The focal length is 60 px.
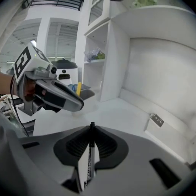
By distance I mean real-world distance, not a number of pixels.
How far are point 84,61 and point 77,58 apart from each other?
1022mm

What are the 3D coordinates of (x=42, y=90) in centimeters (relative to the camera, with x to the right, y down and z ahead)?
(-10.6, -1.5, 8.3)

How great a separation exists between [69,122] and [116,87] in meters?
0.381

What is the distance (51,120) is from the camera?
7.67 inches

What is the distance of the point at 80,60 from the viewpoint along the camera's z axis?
103.3cm

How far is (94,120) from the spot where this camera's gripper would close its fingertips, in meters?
0.148

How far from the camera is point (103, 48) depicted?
0.488m

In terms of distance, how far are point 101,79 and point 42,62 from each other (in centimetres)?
60.3

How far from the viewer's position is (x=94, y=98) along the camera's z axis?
0.264 metres

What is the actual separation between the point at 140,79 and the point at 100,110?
357mm

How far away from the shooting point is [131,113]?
0.323m

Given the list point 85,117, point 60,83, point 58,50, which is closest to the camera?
point 60,83

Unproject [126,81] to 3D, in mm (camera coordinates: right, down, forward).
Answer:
(234, -137, 451)

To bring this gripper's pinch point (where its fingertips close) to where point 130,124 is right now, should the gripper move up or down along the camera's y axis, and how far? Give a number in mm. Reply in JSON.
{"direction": "down", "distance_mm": 71}

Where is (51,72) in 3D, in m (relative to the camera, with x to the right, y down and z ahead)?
(-0.115, -0.065, 0.111)

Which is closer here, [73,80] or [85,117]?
[85,117]

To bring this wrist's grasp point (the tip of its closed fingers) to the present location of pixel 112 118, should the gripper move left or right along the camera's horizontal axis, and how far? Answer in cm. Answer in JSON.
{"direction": "right", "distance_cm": 8.9}

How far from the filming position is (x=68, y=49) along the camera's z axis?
325.4 centimetres

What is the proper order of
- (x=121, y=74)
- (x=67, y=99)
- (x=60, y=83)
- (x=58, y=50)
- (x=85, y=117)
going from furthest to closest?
(x=58, y=50) > (x=121, y=74) > (x=85, y=117) > (x=60, y=83) > (x=67, y=99)

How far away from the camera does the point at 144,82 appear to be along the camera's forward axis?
342 millimetres

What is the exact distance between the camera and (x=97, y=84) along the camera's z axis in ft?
2.117

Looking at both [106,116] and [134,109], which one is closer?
[106,116]

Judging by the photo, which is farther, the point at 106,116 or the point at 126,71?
the point at 126,71

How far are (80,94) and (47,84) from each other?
221 mm

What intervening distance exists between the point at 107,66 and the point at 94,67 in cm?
28.2

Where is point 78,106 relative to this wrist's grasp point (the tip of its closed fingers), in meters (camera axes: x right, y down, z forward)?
(-0.023, -0.036, 0.009)

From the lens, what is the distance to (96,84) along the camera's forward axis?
638mm
